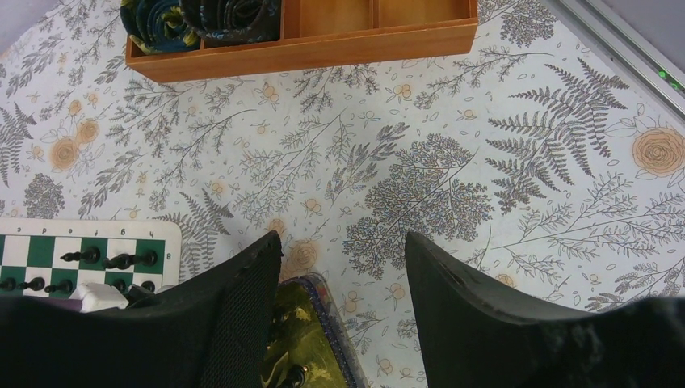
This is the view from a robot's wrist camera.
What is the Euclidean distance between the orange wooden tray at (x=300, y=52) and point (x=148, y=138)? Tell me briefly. I get 20.6 cm.
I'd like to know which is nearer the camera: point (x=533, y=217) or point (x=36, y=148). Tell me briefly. Point (x=533, y=217) is the nearer one.
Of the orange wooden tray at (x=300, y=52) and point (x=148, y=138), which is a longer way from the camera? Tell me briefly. Point (x=148, y=138) is further.
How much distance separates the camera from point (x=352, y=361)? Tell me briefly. It's 32.2 cm away.
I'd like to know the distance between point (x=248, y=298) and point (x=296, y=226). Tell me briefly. Somewhere around 25.5 cm.
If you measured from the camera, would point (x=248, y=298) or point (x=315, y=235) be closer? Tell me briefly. Point (x=248, y=298) is nearer.
